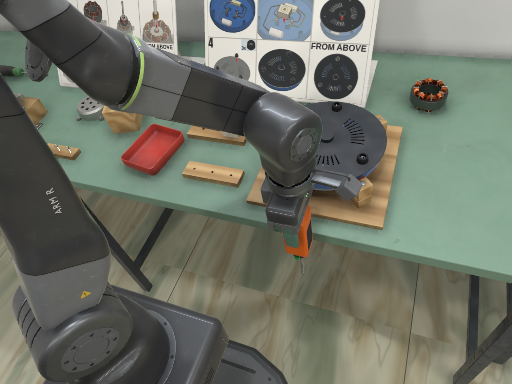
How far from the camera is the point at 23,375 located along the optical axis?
1.505m

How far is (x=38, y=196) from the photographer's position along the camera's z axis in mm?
353

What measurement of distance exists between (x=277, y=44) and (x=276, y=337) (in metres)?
1.020

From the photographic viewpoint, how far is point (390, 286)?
149.7cm

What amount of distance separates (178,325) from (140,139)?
47.5 centimetres

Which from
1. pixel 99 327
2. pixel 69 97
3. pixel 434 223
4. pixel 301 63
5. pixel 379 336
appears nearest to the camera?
pixel 99 327

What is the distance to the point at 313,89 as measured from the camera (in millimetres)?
954

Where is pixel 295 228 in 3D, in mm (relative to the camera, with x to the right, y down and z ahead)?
(56, 52, 562)

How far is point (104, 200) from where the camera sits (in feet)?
6.595

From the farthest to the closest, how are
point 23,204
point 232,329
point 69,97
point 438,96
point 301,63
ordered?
point 232,329 → point 69,97 → point 301,63 → point 438,96 → point 23,204

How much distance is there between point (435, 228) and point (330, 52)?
463 mm

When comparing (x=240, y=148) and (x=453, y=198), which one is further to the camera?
(x=240, y=148)

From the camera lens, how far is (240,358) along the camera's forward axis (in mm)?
1174

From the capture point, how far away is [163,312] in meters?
0.700

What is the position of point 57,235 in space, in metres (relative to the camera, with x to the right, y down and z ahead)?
(-0.196, 0.043, 0.388)

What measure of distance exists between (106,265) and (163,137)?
0.575 meters

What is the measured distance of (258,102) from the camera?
1.583ft

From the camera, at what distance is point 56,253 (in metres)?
0.394

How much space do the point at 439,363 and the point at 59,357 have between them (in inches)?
49.30

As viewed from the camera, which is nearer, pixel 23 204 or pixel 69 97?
pixel 23 204

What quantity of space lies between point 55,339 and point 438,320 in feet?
4.333

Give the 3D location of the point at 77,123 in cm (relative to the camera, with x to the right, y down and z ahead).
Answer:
(-48.7, -18.7, 107.3)
